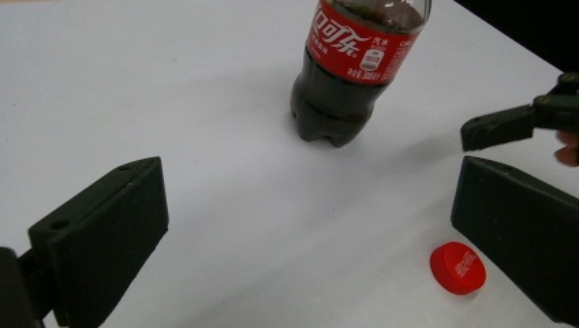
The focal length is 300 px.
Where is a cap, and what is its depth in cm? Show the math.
Pixel: (456, 268)
Edges: (437, 282), (477, 255)
Span in pixels = √((477 − 437)² + (282 − 255)²) = 48 px
True span ≈ 3.1 cm
Distance = focal length × true span / span in pixels = 300 × 3.1 / 48 = 19.4 cm
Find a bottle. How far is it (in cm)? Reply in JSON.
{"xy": [348, 75], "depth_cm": 17.2}
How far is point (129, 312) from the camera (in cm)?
14.0
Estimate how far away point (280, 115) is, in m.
0.240
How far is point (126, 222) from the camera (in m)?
0.071
